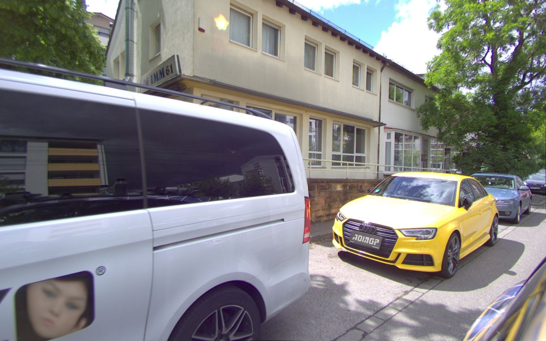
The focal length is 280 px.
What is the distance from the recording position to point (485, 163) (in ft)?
48.9

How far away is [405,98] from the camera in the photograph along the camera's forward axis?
18.0 metres

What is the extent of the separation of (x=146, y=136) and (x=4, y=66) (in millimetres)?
641

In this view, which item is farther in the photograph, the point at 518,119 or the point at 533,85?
the point at 533,85

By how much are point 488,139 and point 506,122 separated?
1.21 m

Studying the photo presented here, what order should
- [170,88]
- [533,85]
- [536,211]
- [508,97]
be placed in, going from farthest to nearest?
[533,85], [508,97], [536,211], [170,88]

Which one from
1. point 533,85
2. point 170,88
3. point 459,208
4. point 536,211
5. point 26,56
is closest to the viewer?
point 26,56

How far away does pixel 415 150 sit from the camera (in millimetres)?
18425

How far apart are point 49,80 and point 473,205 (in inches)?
205

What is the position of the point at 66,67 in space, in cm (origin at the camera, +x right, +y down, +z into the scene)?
(-101, -48, 140)

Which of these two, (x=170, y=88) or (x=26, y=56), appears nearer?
(x=26, y=56)

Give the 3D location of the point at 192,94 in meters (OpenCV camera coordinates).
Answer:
(-0.51, -0.47, 1.87)

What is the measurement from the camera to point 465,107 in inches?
671

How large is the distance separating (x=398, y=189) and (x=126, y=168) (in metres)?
5.90

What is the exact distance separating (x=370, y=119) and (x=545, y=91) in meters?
14.3

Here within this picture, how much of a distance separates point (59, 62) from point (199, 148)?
876mm

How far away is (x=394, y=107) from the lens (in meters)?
16.4

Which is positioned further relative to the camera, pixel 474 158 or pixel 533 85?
pixel 533 85

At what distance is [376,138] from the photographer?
48.8 feet

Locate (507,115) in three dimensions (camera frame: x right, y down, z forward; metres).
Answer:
(12.75, -2.64, 15.09)

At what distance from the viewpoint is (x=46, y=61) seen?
1320mm

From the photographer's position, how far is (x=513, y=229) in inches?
282

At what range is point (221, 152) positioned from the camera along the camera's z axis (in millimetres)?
1826
